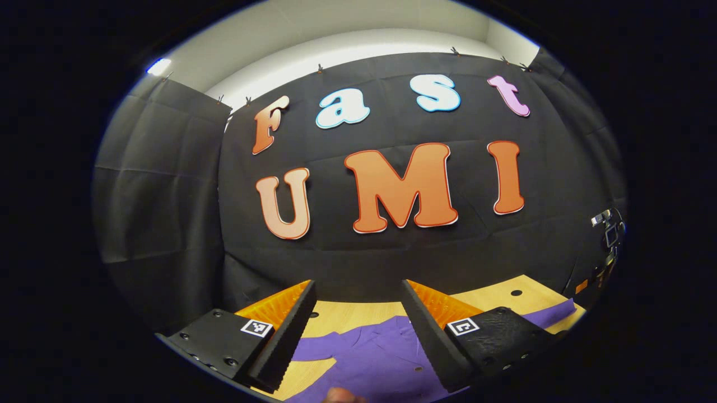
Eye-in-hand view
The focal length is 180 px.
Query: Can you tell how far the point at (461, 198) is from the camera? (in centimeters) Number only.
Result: 56.9
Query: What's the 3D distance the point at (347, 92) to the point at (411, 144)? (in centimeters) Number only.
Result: 41.4
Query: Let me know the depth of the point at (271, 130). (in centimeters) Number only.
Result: 79.1
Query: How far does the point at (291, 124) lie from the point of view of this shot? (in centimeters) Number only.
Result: 75.6
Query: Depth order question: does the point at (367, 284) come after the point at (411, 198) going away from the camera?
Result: Yes
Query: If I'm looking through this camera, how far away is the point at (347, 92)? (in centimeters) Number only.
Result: 66.0
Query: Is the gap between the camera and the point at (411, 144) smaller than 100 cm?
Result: Yes
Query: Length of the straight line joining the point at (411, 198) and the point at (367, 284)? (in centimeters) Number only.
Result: 44.5
